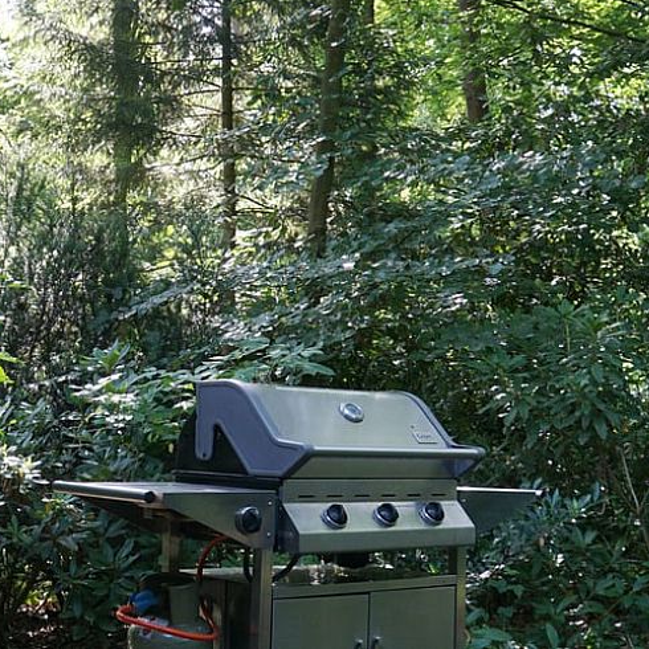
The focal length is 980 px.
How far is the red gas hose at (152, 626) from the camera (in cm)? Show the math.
Edge pixels: (115, 617), (216, 629)
Real size: about 27.3 cm
Apparent size = sqrt((216 - 115)^2 + (629 - 617)^2) = 102 px
Depth = focal length * real size / apparent size = 980 * 27.3 / 102 = 262.3 cm
